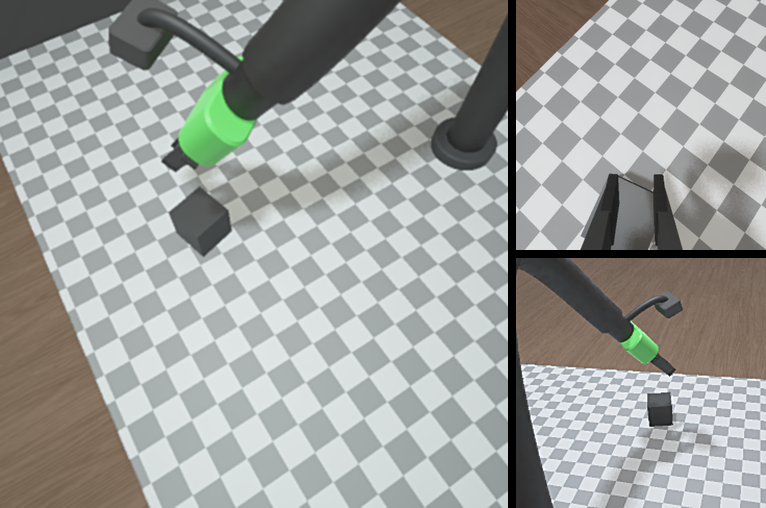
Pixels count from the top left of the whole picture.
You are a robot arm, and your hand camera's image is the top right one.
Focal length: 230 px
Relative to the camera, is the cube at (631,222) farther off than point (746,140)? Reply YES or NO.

NO.

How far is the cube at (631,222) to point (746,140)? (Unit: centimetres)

15.9 centimetres.

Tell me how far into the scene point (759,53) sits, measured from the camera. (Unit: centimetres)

29.4 centimetres.

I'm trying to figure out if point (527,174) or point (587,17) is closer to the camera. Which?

Point (527,174).

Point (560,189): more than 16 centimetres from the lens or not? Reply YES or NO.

YES.

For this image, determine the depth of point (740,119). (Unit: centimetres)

27.4 centimetres.

